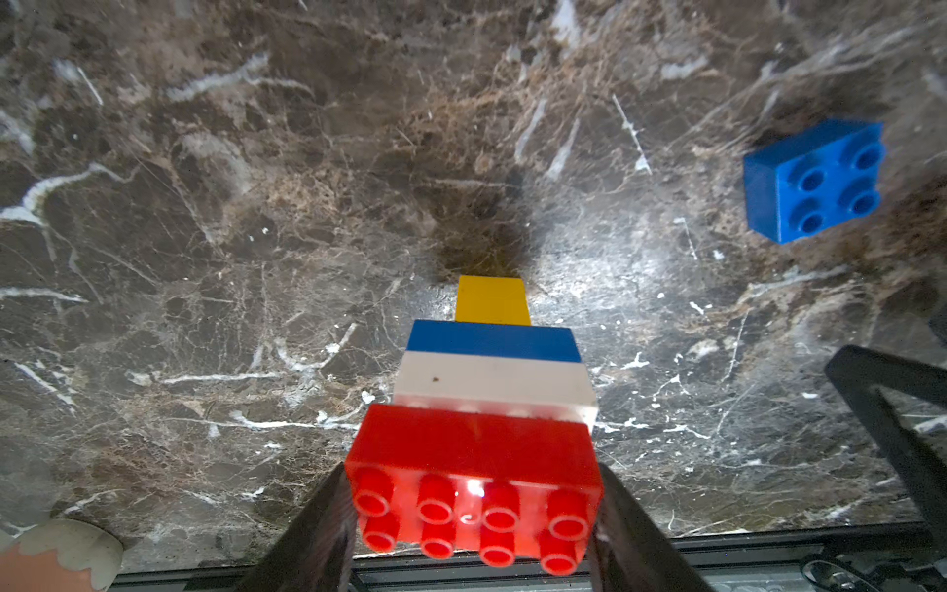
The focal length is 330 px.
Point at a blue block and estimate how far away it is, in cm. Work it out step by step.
Location: (810, 177)
Opposite edges: (800, 133), (833, 225)
Size in the image = sqrt((833 - 800)**2 + (225 - 133)**2) = 98 px
Actual size ~ 3.5 cm
Depth = focal length * actual size / size in the image = 330 * 3.5 / 98 = 11.8 cm
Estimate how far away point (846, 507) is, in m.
0.244
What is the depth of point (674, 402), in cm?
20.3
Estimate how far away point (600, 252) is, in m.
0.159
